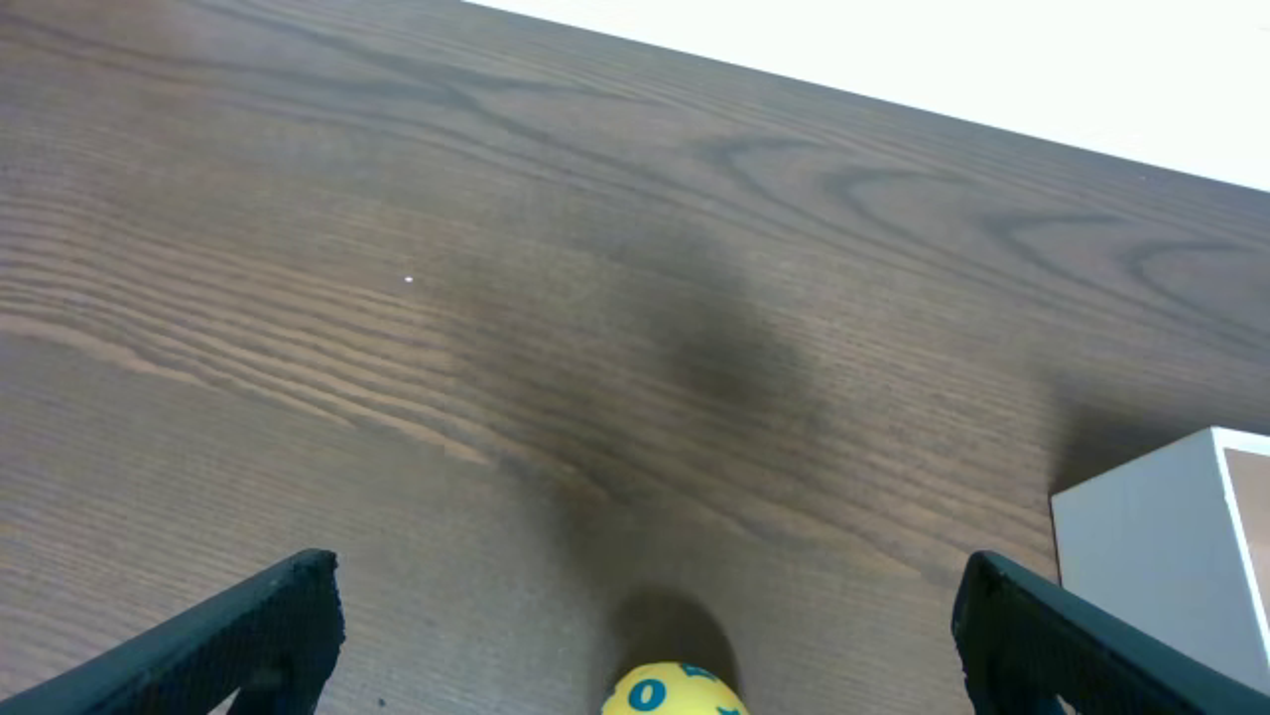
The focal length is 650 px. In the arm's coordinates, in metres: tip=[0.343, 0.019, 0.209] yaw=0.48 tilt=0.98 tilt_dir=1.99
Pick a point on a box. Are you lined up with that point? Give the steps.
Box: at (1161, 525)
Going straight down, the gripper lands at: (589, 679)
Offset right in the image ~ 0.239 m
Offset up in the image ~ 0.059 m
Image right, in the arm's axes = (cos(yaw), sin(yaw)) = (cos(0.48), sin(0.48)) = (0.887, 0.462)
Image up, in the arm's axes = (-sin(yaw), cos(yaw)) = (-0.462, 0.887)
Move = offset right * image right + offset up * image up = 0.239 * (0.887, 0.462) + 0.059 * (-0.462, 0.887) = (0.185, 0.163) m
New position = tip + move = (0.343, 0.019) + (0.185, 0.163) = (0.528, 0.182) m
Distance to move = sqrt(0.185**2 + 0.163**2) = 0.247 m
Lined up (within 0.02 m)? 0.247 >= 0.02, so no
